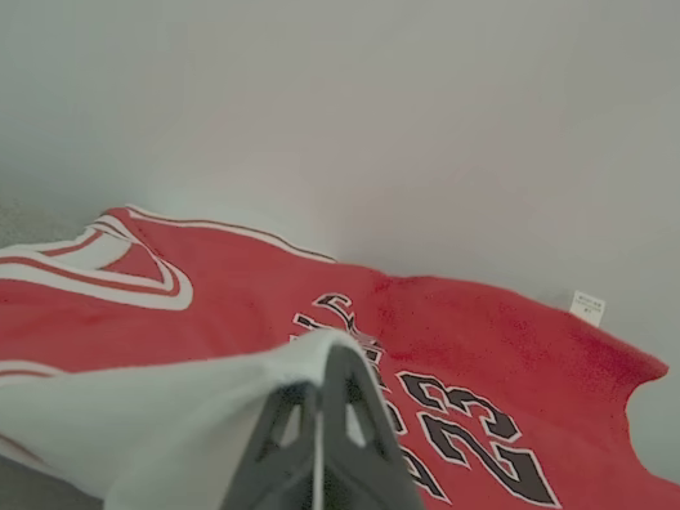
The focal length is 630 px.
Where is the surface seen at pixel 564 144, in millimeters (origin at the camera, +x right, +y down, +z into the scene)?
(136, -67, 399)

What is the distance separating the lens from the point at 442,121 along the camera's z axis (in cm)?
38.4

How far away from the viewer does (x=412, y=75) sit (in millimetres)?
367

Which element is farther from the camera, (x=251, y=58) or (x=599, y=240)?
(x=599, y=240)

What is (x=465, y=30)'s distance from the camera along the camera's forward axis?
0.357 m

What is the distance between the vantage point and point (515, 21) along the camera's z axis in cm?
35.7

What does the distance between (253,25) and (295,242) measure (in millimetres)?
136

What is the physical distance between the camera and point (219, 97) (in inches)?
14.26

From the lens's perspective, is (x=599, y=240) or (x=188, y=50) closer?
(x=188, y=50)

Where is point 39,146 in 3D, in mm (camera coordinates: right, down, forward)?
(-177, -64, 366)

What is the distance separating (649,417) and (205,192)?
42.2 cm

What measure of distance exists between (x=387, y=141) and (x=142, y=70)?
14.5cm

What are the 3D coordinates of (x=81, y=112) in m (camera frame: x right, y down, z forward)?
(-0.147, -0.081, 0.358)

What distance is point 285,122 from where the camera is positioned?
0.373 metres

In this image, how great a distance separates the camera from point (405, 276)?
17.24 inches

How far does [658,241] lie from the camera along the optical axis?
445mm

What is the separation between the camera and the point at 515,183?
411 millimetres

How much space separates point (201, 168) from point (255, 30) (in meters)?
0.086

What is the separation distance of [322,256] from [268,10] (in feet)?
0.495

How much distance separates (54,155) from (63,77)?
0.047 metres
